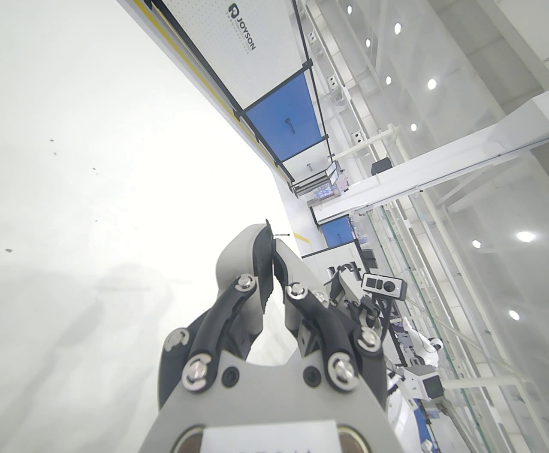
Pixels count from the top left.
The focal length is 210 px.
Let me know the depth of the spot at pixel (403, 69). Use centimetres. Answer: The range from the camera to the spot at pixel (403, 69) is 356.5 cm.
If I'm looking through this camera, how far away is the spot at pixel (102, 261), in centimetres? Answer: From where the picture was taken, the spot at pixel (102, 261) is about 15.2 cm away.
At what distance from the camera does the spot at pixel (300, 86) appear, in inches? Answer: From where the picture was taken, the spot at pixel (300, 86) is about 86.4 in away.
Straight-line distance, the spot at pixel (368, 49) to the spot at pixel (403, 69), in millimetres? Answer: The actual distance between the spot at pixel (368, 49) and the spot at pixel (403, 69) is close to 1156 mm.
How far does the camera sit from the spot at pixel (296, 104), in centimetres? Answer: The estimated depth of the spot at pixel (296, 104) from the camera is 240.4 cm.
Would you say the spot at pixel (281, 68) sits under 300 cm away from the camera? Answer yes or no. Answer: Yes.
